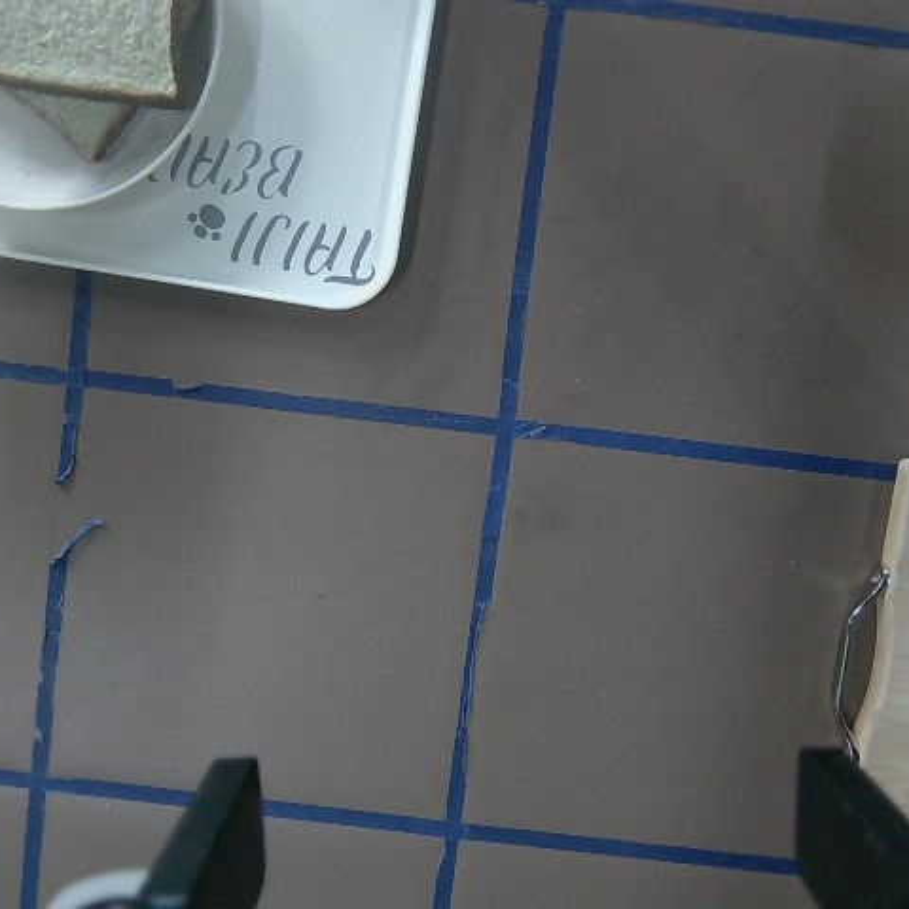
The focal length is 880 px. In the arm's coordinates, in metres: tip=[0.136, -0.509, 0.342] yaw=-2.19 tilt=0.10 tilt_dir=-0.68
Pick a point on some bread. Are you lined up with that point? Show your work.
Bread: at (82, 48)
Where the gripper would land: (479, 549)
Gap right in the image ≈ -0.195 m
Gap up in the image ≈ 0.265 m
Image right, in the arm's axes = (cos(yaw), sin(yaw)) = (cos(-2.19), sin(-2.19)) = (-0.580, -0.814)
Image up, in the arm's axes = (-sin(yaw), cos(yaw)) = (0.814, -0.580)
Move = gap right · image right + gap up · image up = -0.195 · (-0.580, -0.814) + 0.265 · (0.814, -0.580) = (0.329, 0.005) m
New position = tip + move = (0.136, -0.509) + (0.329, 0.005) = (0.465, -0.504) m
Length of the move = √(0.329² + 0.005²) = 0.329 m
Lined up (within 0.02 m)? 0.329 ≥ 0.02, so no
